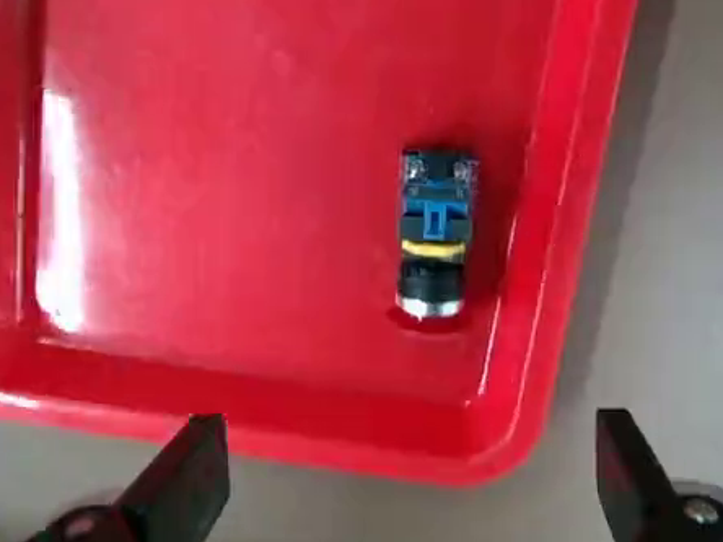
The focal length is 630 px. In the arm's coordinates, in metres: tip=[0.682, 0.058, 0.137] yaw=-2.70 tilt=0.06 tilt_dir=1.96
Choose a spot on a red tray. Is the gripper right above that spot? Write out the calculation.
Red tray: pixel (205, 8)
Going straight down, the gripper lands at: (431, 291)
Error right in the image ≈ -0.092 m
Error up in the image ≈ 0.112 m
Image right, in the arm's axes = (cos(yaw), sin(yaw)) = (cos(-2.70), sin(-2.70)) = (-0.904, -0.427)
Image up, in the arm's axes = (-sin(yaw), cos(yaw)) = (0.427, -0.904)
Move = error right · image right + error up · image up = -0.092 · (-0.904, -0.427) + 0.112 · (0.427, -0.904) = (0.131, -0.062) m
New position = tip + move = (0.682, 0.058) + (0.131, -0.062) = (0.813, -0.004) m
Distance to move = √(0.131² + (-0.062)²) = 0.145 m
Lined up (within 0.02 m)? 0.145 ≥ 0.02, so no
